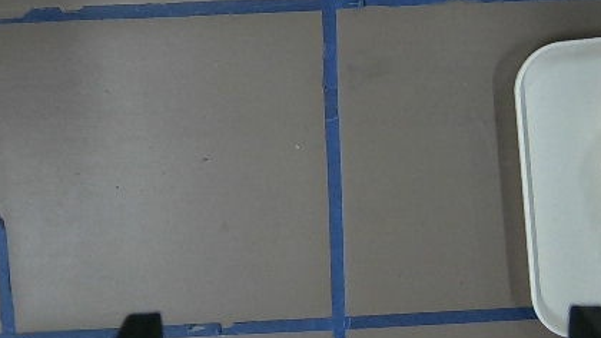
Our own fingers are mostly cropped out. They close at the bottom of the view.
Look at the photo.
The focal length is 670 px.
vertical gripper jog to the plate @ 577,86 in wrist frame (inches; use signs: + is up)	0.7
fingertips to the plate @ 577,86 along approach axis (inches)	13.0
